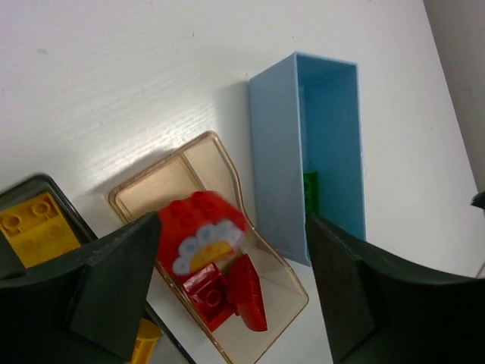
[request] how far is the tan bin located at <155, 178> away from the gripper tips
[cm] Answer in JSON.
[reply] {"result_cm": 6.9}
